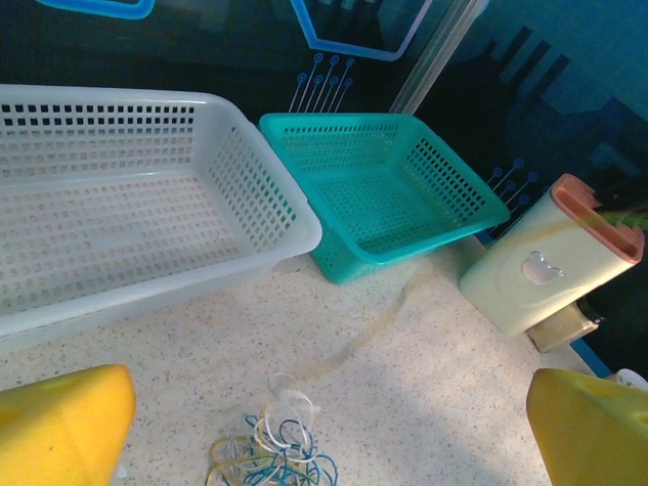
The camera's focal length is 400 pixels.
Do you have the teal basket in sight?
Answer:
yep
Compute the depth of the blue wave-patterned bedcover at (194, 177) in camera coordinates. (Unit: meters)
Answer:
not in the image
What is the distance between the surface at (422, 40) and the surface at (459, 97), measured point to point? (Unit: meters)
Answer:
0.132 m
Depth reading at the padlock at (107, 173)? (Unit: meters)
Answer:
no padlock in view
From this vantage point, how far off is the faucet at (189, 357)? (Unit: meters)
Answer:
no faucet in this image
